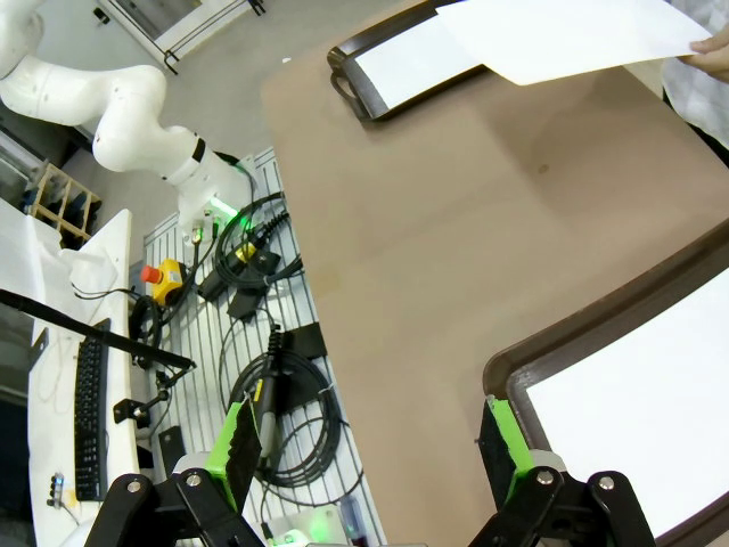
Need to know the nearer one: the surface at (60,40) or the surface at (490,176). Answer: The surface at (490,176).
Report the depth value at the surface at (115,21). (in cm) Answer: 299.7 cm.
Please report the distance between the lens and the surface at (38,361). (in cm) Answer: 102.1 cm.
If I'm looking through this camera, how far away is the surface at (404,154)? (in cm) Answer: 60.2 cm.
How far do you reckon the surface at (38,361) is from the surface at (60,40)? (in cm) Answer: 377.1 cm.
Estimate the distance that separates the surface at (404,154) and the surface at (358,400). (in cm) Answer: 36.3 cm.
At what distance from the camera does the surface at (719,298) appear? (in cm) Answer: 33.5 cm.
